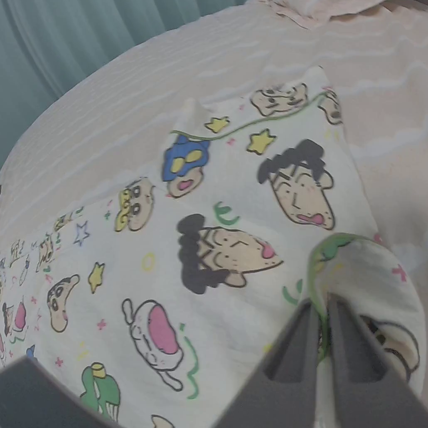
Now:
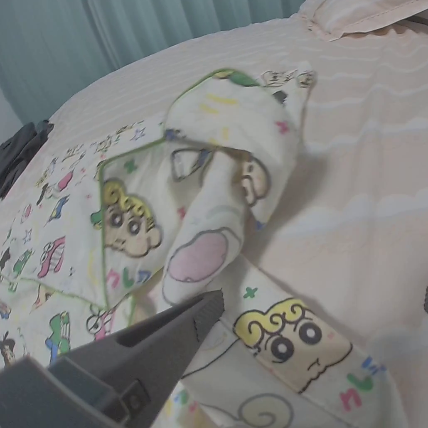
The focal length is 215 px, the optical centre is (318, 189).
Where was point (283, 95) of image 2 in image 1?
[312, 146]
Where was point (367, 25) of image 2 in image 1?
[354, 4]
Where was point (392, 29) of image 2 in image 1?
[382, 7]
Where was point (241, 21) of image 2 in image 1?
[189, 16]
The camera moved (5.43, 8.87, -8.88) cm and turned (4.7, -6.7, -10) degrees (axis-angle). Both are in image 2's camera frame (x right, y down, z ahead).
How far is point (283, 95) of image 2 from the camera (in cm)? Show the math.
Same point in image 1: (312, 146)
Lens distortion: too large to triangulate
Depth ≈ 22.4 cm
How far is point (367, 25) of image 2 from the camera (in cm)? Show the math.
Same point in image 1: (354, 4)
Lens distortion: too large to triangulate
Depth ≈ 44.9 cm
